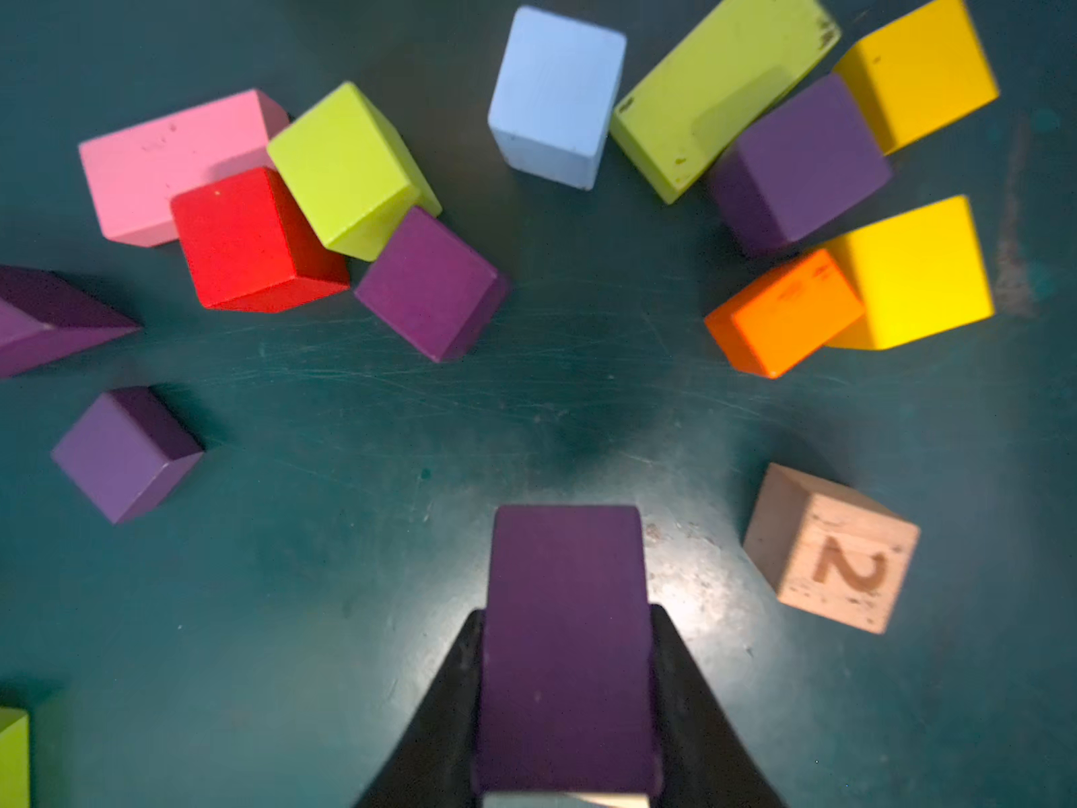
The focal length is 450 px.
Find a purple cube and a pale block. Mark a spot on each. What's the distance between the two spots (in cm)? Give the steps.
Purple cube: at (804, 166), depth ≈ 11.5 cm
Pale block: at (561, 65), depth ≈ 11.7 cm
Offset in the image plane ≈ 6.7 cm
Depth offset = 11.7 - 11.5 = 0.2 cm
Straight-line distance = sqrt(offset in the image plane^2 + depth offset^2) = sqrt(6.7^2 + 0.2^2) = 6.7 cm
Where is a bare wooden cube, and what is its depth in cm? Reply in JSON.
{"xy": [830, 548], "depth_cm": 12.2}
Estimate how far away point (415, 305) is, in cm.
12.4
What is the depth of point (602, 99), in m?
0.12
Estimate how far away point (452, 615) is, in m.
0.16
